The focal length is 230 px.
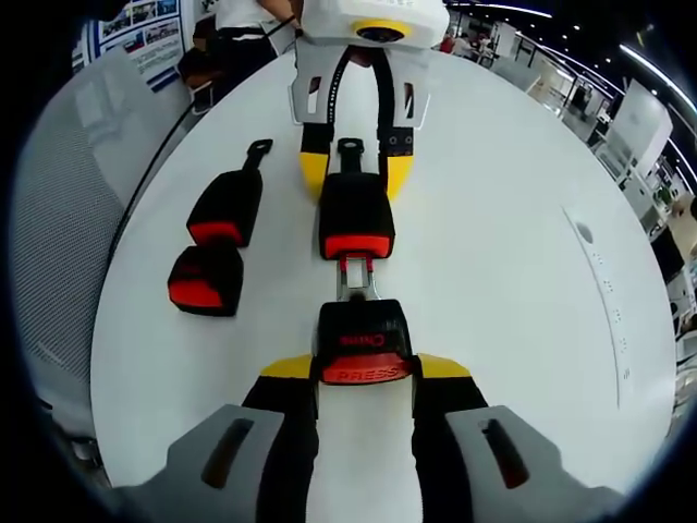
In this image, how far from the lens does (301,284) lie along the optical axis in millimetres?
157

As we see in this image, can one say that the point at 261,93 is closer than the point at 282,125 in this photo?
No

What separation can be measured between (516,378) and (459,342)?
6.2cm

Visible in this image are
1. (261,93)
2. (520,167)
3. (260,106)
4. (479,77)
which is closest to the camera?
(520,167)

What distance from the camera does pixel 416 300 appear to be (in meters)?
0.157

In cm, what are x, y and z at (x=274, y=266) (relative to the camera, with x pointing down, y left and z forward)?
(0.6, 6.1, 16.3)

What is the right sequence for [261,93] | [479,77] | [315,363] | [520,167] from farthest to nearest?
[479,77], [261,93], [520,167], [315,363]

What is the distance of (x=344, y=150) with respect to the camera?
227 mm

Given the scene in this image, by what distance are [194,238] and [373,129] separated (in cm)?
24.8

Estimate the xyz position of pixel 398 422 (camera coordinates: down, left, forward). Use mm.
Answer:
(99, -25, 113)

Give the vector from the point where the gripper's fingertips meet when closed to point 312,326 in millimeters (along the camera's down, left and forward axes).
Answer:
(-18, 33, 17)

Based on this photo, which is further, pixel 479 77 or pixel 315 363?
pixel 479 77

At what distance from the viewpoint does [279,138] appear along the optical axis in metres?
0.254

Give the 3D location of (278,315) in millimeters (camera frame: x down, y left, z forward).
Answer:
(38, 52, 144)

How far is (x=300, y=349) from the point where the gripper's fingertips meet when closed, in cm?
4.1

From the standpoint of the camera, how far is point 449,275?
0.169 m

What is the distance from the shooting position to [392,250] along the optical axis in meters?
0.162

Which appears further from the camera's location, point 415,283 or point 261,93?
point 261,93

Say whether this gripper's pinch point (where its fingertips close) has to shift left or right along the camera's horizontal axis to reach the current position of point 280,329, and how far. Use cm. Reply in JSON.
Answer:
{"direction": "left", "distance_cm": 5.4}

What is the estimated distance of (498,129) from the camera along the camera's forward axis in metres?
0.327

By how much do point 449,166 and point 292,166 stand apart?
0.179m

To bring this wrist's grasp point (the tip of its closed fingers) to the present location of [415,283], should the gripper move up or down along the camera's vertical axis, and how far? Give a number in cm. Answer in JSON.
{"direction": "up", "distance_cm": 4.4}

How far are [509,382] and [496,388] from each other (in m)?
0.013

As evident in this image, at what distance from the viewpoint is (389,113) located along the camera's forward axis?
0.472 feet

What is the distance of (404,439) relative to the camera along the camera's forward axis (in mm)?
107

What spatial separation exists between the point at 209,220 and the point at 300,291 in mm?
86

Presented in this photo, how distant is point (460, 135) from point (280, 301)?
329 mm
